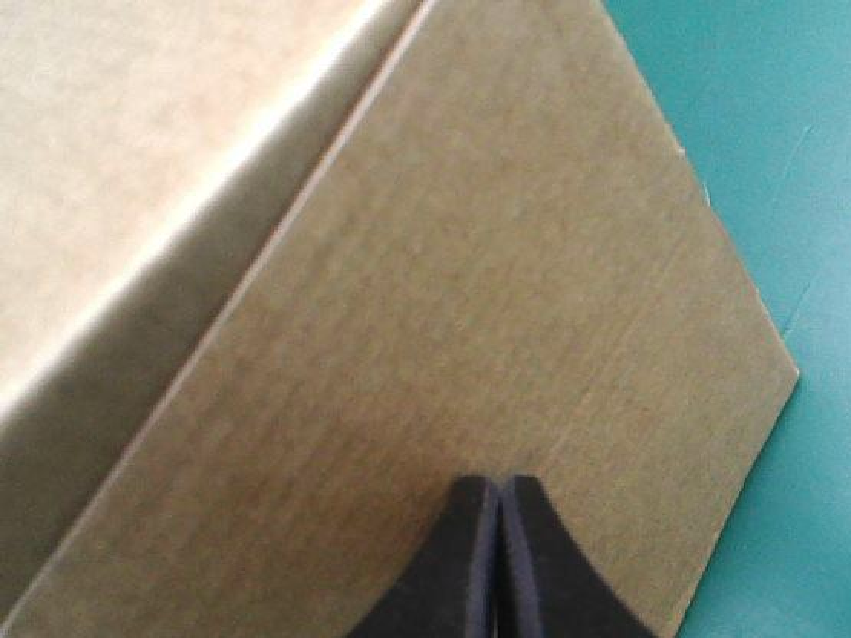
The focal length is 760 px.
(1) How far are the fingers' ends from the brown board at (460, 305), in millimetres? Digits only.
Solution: 42
